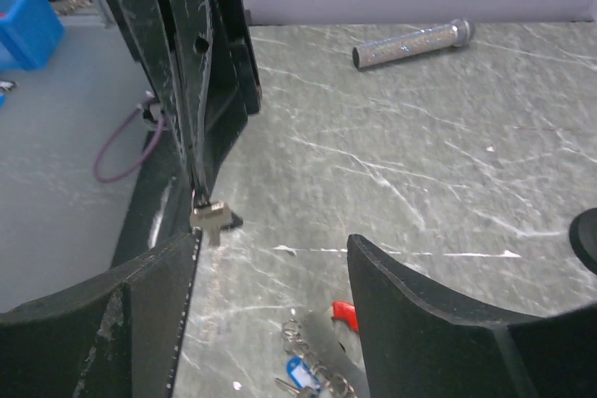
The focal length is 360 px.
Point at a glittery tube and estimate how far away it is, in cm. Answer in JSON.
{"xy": [452, 35], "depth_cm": 65.8}
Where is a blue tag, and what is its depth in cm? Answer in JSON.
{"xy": [303, 377], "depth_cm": 41.2}
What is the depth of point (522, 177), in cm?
53.5
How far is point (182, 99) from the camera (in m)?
0.194
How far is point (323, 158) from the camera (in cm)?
57.3
